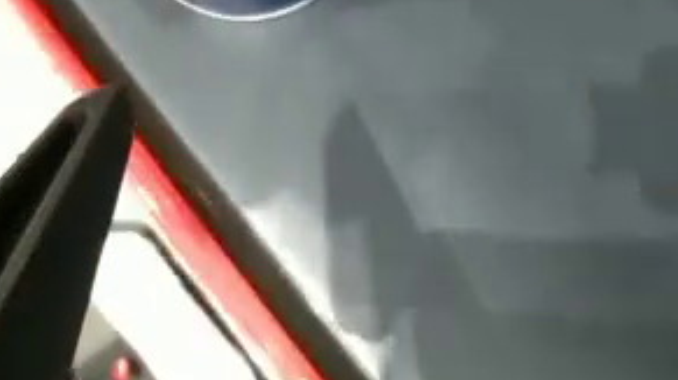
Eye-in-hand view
Can you tell how far point (33, 369) is from the camera in centimetres? Answer: Close to 8.9 centimeters.
Can you tell if point (38, 371) is more than 17 centimeters away from the camera? Answer yes or no. Answer: no
How far is point (376, 215) to point (33, 369) in centimetres? Answer: Straight line: 13.3 centimeters.
What's the camera depth reading for point (362, 178) in centimetres? Answer: The camera is 21.5 centimeters from point (362, 178).
Give the depth of point (362, 238) relative to the camera. Report lengths in centimetres. Answer: That's 21.3 centimeters.
What's the depth of point (376, 215) in this frame in centimetres? Answer: The depth is 21.3 centimeters.
If I'm looking through this camera, how far away is point (392, 15) in centimetres? Answer: It's about 21.9 centimeters away.
depth from camera for point (495, 255)
Report lengths in centimetres. Answer: 20.8 centimeters.
